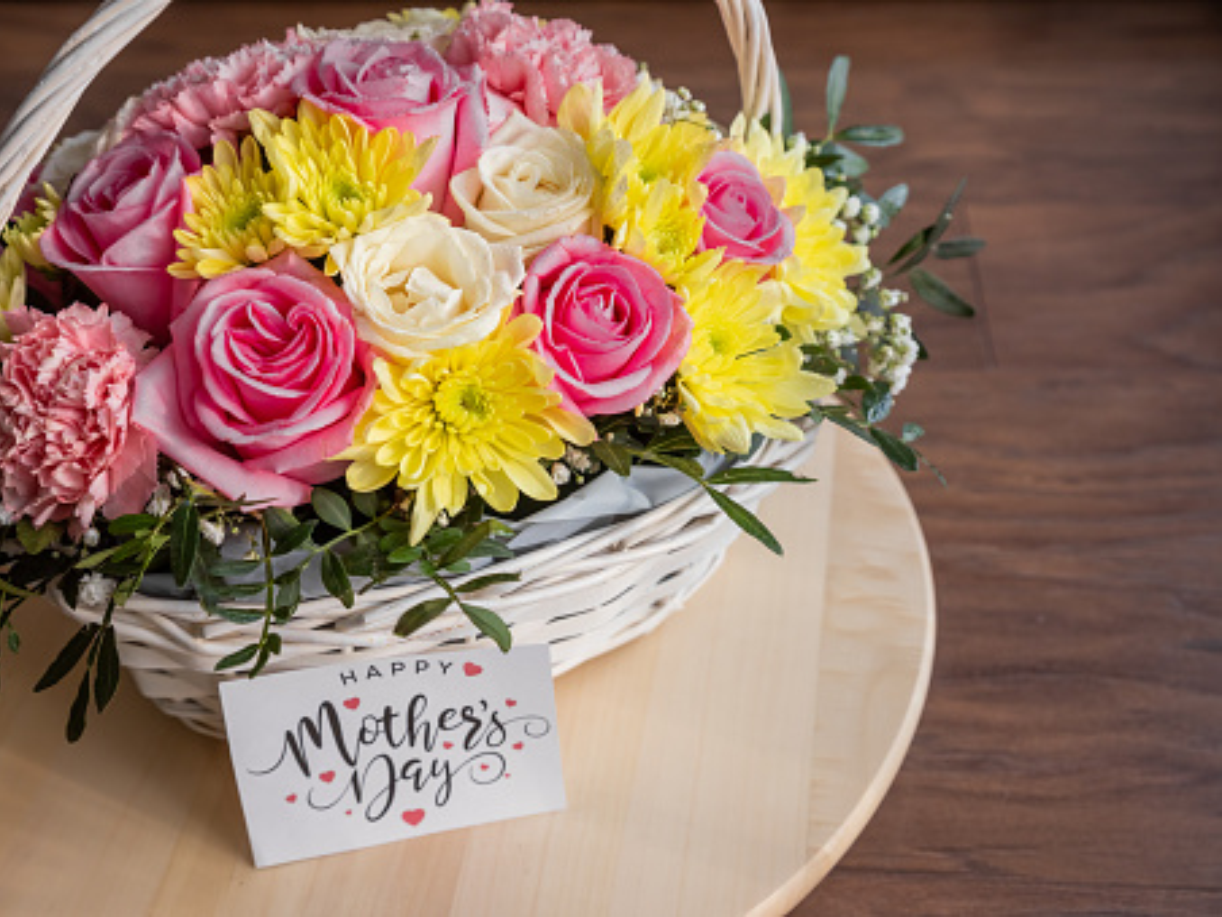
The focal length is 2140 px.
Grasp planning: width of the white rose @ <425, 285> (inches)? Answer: 1.8 inches.
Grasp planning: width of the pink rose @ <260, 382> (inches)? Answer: 2.5 inches.
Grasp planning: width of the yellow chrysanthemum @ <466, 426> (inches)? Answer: 2.3 inches.
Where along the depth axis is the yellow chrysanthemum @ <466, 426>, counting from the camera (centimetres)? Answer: 56.8 centimetres.
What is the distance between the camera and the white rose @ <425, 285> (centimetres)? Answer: 57.1 centimetres.
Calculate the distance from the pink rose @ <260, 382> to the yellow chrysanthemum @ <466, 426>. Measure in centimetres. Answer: 5.5 centimetres.
